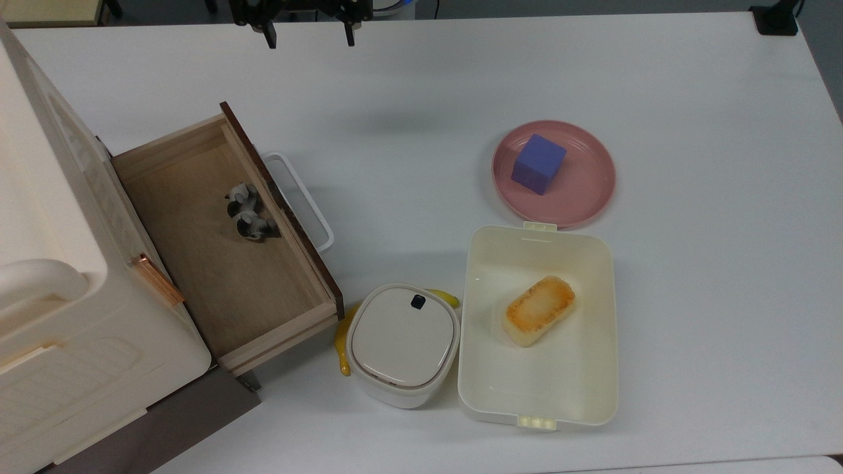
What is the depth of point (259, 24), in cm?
64.7
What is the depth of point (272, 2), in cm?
60.8
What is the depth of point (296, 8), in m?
0.627
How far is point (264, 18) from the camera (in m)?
0.637
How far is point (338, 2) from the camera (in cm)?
62.8
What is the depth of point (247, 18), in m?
0.646
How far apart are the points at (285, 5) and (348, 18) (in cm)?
6.9
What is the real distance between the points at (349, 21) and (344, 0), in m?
0.023
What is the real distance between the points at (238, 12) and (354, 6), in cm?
12.4
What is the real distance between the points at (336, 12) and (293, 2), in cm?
4.6
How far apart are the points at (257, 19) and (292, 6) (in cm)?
4.6
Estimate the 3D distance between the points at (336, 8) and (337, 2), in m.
0.009
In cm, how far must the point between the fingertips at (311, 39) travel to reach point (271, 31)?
4.6
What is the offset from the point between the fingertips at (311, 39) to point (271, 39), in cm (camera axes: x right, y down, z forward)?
-4.3, 0.6, -1.6
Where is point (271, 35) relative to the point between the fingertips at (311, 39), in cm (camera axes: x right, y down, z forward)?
-4.3, 0.3, -2.0
